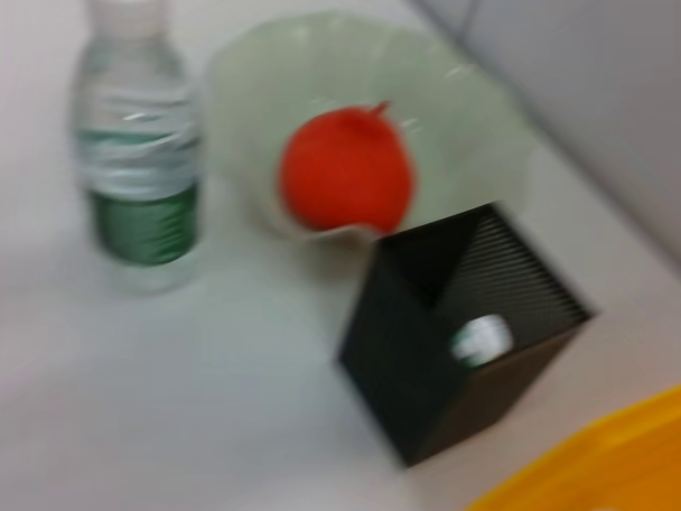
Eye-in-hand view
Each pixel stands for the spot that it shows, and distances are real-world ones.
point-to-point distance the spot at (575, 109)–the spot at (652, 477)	27.2 cm
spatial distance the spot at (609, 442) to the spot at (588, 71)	32.6 cm
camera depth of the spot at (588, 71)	49.4 cm
